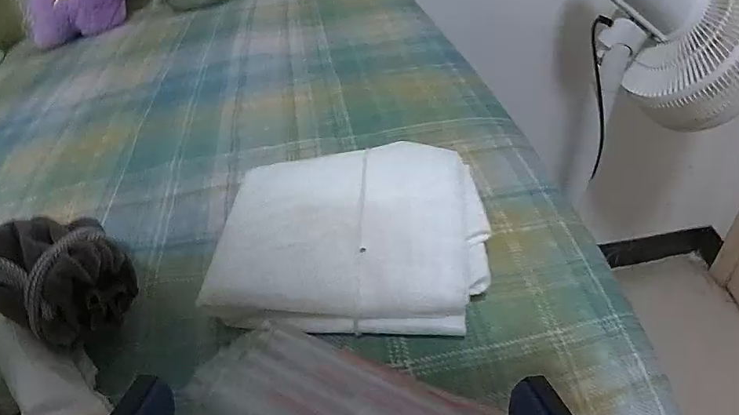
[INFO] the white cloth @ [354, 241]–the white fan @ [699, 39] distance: 21 inches.
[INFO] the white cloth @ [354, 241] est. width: 4 inches.
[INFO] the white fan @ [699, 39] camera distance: 15 inches.
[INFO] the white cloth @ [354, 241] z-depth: 6 inches.
